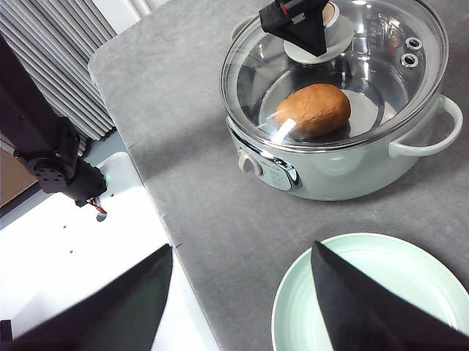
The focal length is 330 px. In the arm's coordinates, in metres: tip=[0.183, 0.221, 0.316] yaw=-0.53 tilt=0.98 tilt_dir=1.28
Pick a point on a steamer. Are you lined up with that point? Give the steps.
Steamer: pixel (344, 172)
Where the gripper would land if lowered vertically: (329, 342)
Offset right in the image ≈ 0.048 m
Offset up in the image ≈ 0.148 m
Image right, in the arm's axes = (cos(yaw), sin(yaw)) = (cos(-0.53), sin(-0.53)) = (0.863, -0.506)
Image up, in the arm's axes = (-sin(yaw), cos(yaw)) = (0.506, 0.863)
Move = offset right · image right + offset up · image up = 0.048 · (0.863, -0.506) + 0.148 · (0.506, 0.863) = (0.116, 0.103) m
Goal = tip + move = (0.183, 0.221) + (0.116, 0.103) = (0.299, 0.324) m
Length of the move = √(0.116² + 0.103²) = 0.155 m
Lined up (within 0.02 m)? 0.155 ≥ 0.02, so no
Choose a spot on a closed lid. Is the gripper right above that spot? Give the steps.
Closed lid: pixel (366, 73)
Where the gripper would land if lowered vertically: (329, 342)
Offset right in the image ≈ 0.101 m
Offset up in the image ≈ 0.315 m
Image right, in the arm's axes = (cos(yaw), sin(yaw)) = (cos(-0.53), sin(-0.53)) = (0.863, -0.506)
Image up, in the arm's axes = (-sin(yaw), cos(yaw)) = (0.506, 0.863)
Move = offset right · image right + offset up · image up = 0.101 · (0.863, -0.506) + 0.315 · (0.506, 0.863) = (0.247, 0.221) m
Goal = tip + move = (0.183, 0.221) + (0.247, 0.221) = (0.430, 0.442) m
Length of the move = √(0.247² + 0.221²) = 0.331 m
Lined up (within 0.02 m)? 0.331 ≥ 0.02, so no
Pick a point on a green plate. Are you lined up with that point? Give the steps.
Green plate: pixel (407, 272)
Where the gripper would land if lowered vertically: (329, 342)
Offset right in the image ≈ 0.093 m
Offset up in the image ≈ 0.064 m
Image right, in the arm's axes = (cos(yaw), sin(yaw)) = (cos(-0.53), sin(-0.53)) = (0.863, -0.506)
Image up, in the arm's axes = (-sin(yaw), cos(yaw)) = (0.506, 0.863)
Move = offset right · image right + offset up · image up = 0.093 · (0.863, -0.506) + 0.064 · (0.506, 0.863) = (0.113, 0.008) m
Goal = tip + move = (0.183, 0.221) + (0.113, 0.008) = (0.296, 0.229) m
Length of the move = √(0.113² + 0.008²) = 0.113 m
Lined up (within 0.02 m)? 0.113 ≥ 0.02, so no
